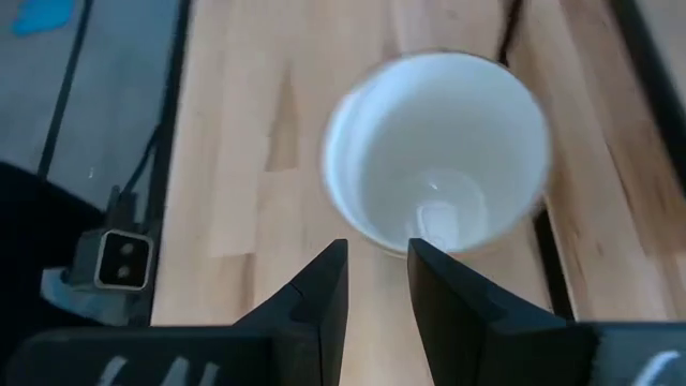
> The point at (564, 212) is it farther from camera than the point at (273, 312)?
Yes
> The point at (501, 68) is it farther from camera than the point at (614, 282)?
No
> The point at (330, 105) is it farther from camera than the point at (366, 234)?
Yes
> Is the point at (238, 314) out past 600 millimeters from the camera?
No
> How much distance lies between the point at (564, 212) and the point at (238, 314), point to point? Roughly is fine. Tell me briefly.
Approximately 244 millimeters.
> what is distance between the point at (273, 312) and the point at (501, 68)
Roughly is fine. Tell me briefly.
~134 millimeters
